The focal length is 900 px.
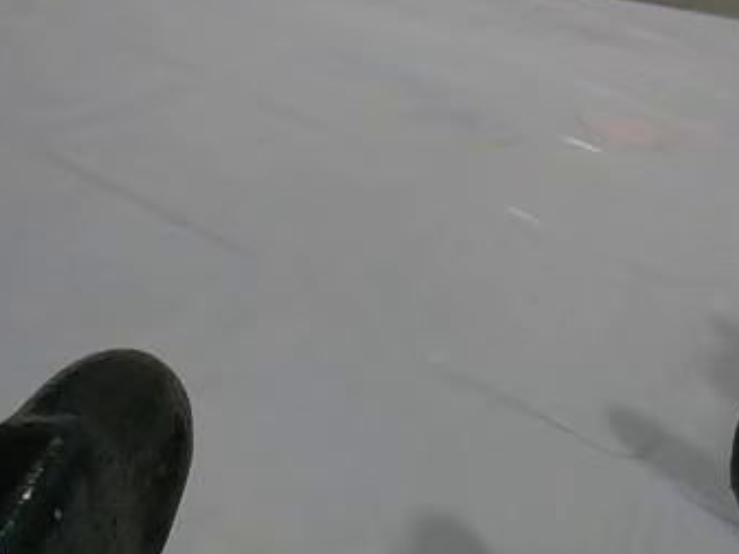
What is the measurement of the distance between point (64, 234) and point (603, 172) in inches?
9.06

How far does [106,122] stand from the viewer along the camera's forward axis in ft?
1.038

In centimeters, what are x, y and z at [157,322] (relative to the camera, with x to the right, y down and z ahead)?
(-4.9, 1.1, 21.1)

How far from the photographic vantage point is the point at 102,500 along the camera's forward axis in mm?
76

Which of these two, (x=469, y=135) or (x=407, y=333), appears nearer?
(x=407, y=333)

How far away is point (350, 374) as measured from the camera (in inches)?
8.19

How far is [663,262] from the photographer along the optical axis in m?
0.305

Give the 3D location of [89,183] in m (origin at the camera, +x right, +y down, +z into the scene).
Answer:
(-0.082, -0.027, 0.271)

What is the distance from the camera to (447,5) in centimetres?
65.1

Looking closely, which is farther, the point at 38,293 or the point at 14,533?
the point at 38,293

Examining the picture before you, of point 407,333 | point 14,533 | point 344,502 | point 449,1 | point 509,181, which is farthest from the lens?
point 449,1

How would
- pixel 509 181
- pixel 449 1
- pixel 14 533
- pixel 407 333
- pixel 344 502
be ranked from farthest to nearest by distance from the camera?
pixel 449 1 > pixel 509 181 > pixel 407 333 > pixel 344 502 > pixel 14 533

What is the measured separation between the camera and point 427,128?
38.3 cm

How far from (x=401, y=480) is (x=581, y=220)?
174 millimetres

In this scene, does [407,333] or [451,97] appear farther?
[451,97]

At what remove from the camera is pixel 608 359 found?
0.780 ft

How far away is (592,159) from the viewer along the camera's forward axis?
0.392 meters

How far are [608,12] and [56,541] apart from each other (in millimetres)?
774

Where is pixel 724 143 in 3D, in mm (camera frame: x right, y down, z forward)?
(186, -69, 462)

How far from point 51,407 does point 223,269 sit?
159 millimetres

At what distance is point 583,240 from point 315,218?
0.311 feet

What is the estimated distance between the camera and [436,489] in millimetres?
178
